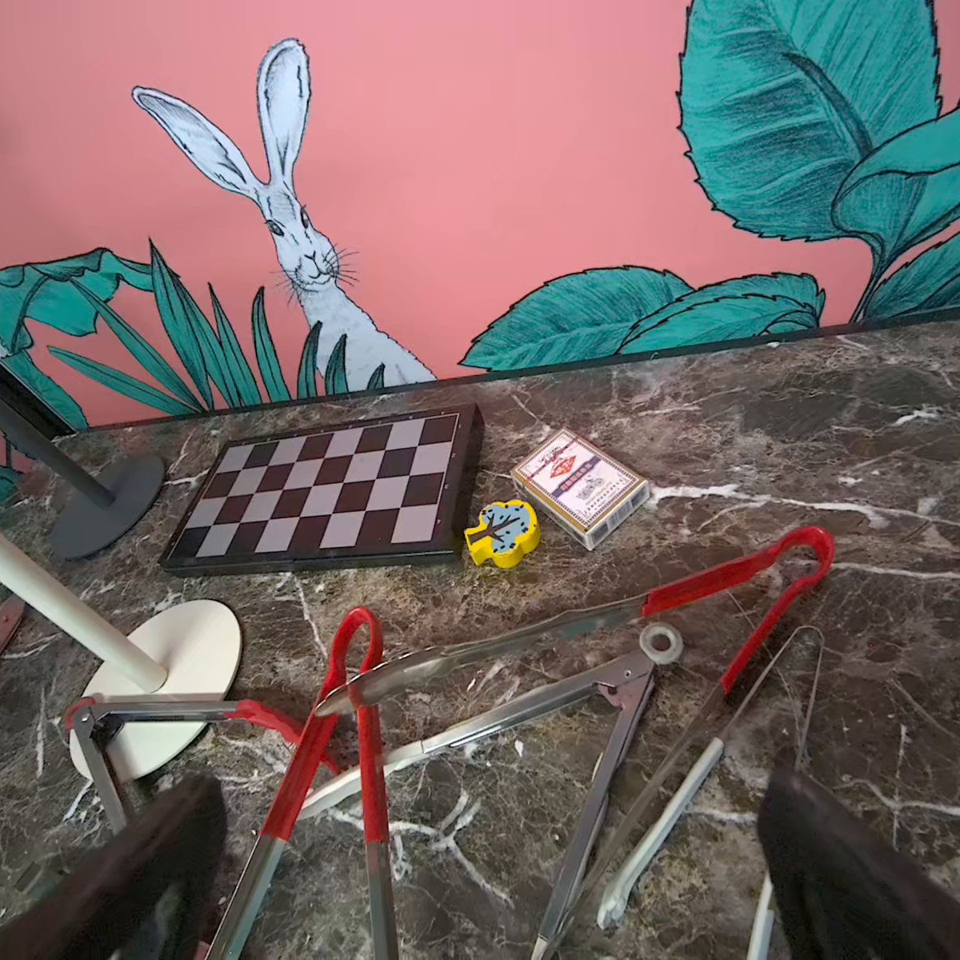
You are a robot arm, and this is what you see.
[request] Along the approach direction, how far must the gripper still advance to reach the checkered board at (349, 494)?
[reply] 34.3 centimetres
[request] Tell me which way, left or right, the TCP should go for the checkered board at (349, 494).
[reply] left
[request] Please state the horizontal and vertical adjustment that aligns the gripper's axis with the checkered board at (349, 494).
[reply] left by 11.7 centimetres; down by 11.6 centimetres
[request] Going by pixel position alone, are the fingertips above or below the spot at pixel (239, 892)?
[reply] above
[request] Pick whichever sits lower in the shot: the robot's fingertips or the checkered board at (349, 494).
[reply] the robot's fingertips
